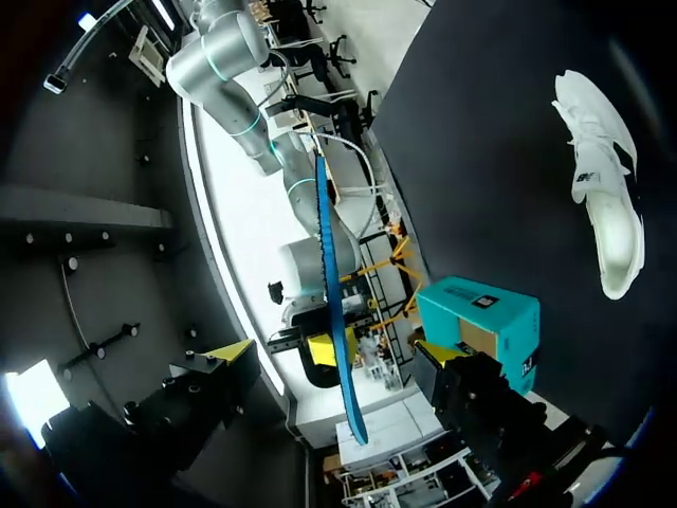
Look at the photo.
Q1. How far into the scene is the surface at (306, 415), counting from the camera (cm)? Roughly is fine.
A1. 299 centimetres

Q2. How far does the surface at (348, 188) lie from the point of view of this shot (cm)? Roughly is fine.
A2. 283 centimetres

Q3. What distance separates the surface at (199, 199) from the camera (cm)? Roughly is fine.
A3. 267 centimetres

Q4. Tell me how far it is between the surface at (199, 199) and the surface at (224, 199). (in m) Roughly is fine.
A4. 0.45 metres

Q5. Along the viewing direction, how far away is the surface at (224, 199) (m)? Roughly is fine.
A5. 3.05 metres

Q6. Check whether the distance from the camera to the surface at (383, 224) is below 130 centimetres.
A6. no

